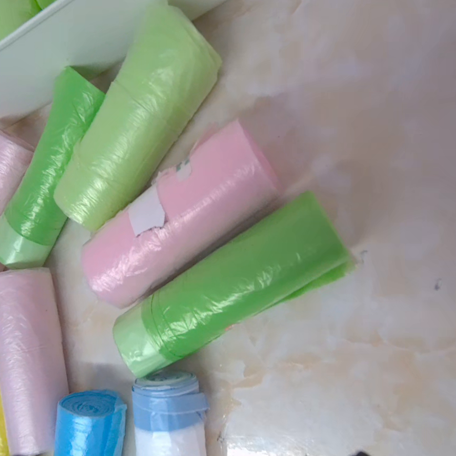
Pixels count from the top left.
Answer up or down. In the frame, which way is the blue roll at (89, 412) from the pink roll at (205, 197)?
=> down
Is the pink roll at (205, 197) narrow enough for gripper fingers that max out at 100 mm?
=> yes
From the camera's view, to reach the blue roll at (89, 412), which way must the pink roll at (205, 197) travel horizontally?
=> left
